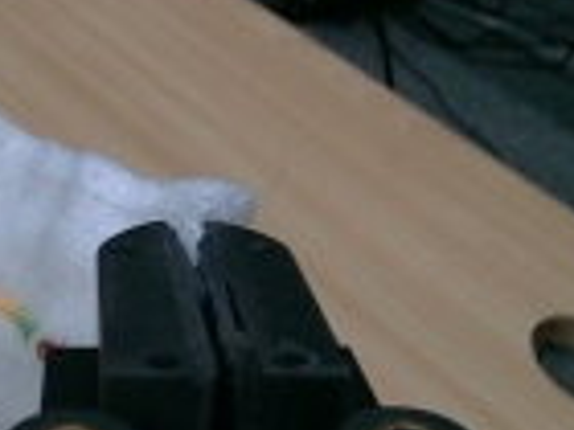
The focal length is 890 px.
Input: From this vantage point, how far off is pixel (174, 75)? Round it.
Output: 47cm.
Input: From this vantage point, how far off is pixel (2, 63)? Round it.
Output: 44cm.
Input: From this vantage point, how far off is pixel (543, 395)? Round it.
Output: 38cm.
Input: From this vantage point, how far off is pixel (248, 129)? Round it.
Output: 45cm.
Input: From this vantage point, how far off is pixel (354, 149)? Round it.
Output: 46cm.
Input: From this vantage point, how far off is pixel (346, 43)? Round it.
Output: 184cm.
